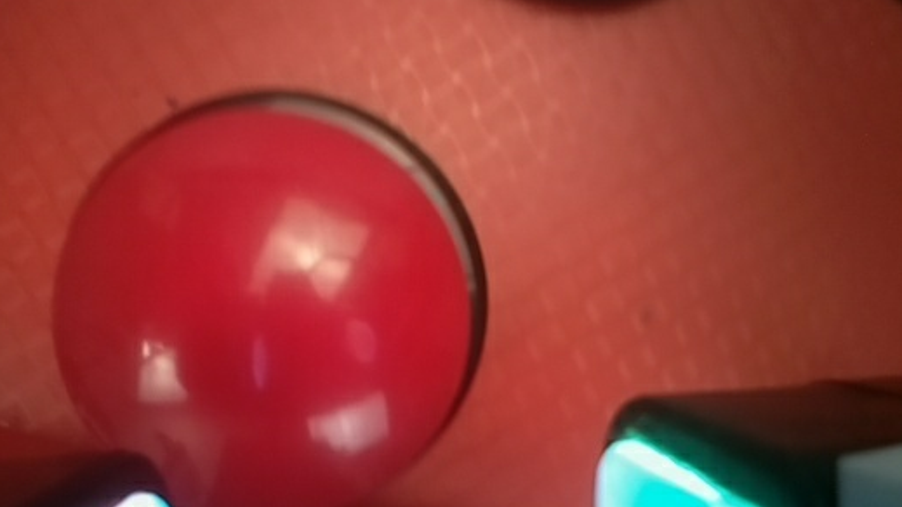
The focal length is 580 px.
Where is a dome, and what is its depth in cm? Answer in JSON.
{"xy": [265, 349], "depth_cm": 9.1}
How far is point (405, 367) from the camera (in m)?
0.10
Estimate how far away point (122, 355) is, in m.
0.09
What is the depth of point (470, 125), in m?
0.13
